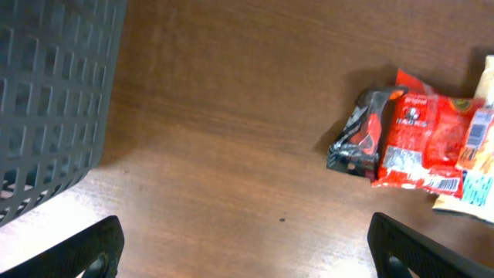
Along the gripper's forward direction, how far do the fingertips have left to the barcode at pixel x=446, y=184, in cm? 20.0 cm
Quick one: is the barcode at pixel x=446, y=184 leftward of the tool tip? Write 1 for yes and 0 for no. 0
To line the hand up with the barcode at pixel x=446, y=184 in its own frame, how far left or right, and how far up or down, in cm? right by 26.5 cm, down by 12.7 cm
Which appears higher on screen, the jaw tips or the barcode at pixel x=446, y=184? the barcode at pixel x=446, y=184
